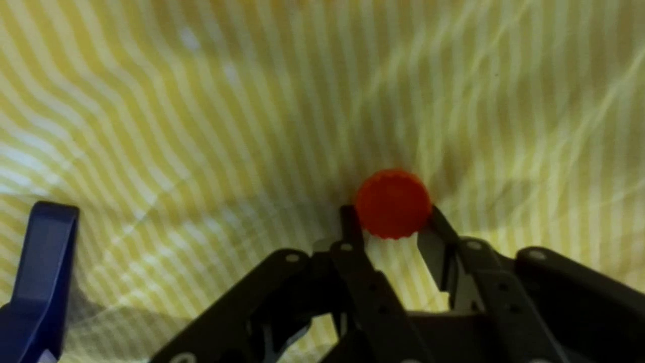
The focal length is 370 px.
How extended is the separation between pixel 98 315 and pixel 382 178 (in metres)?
0.144

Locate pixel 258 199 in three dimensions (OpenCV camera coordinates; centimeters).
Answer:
(-2.7, 0.6, 15.0)

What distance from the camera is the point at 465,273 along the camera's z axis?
0.109 m

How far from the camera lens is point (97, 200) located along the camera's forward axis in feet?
0.466

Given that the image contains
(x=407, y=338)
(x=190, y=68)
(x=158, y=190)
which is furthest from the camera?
(x=158, y=190)

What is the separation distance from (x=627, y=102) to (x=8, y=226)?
23.8 cm

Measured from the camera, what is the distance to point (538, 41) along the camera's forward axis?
0.131 m

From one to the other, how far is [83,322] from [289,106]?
0.141 m

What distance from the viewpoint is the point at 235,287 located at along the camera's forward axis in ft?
0.343

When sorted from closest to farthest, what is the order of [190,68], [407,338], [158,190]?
[407,338] → [190,68] → [158,190]

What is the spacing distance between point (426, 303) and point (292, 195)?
97 mm

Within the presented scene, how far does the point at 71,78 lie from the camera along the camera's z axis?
0.117 m

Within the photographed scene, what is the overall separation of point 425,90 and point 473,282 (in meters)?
0.071

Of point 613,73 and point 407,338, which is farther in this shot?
point 613,73

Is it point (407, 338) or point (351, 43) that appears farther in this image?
point (351, 43)

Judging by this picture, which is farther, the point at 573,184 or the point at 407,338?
the point at 573,184

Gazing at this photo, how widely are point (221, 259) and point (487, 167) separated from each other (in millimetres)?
121

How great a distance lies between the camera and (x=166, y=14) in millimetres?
113

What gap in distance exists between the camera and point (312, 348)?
0.640 ft

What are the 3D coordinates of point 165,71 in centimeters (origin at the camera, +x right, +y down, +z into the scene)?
(-5.2, -3.7, 12.0)

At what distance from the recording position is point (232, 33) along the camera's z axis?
0.117 meters

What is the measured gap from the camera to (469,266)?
0.363 ft

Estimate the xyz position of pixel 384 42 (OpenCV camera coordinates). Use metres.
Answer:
(0.020, -0.049, 0.126)
